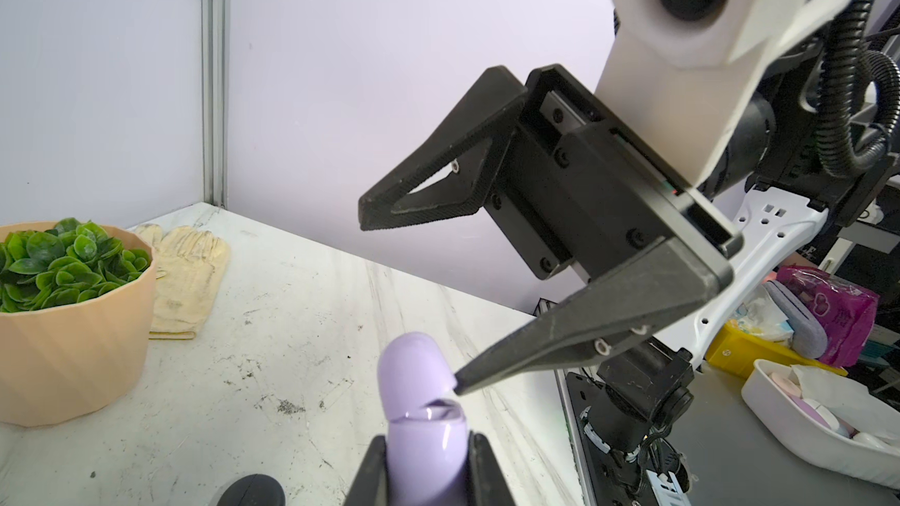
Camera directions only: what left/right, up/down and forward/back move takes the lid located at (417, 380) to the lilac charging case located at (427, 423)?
right: 0.003 metres, down: 0.006 metres, back: 0.010 metres

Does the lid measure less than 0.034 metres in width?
yes

